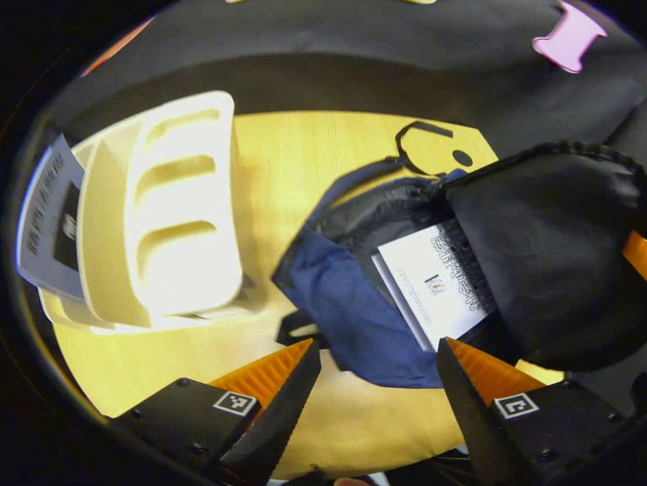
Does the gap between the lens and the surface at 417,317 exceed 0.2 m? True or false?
true
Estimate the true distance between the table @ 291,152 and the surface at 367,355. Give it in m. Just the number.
0.379
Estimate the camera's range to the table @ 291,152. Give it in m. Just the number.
0.397
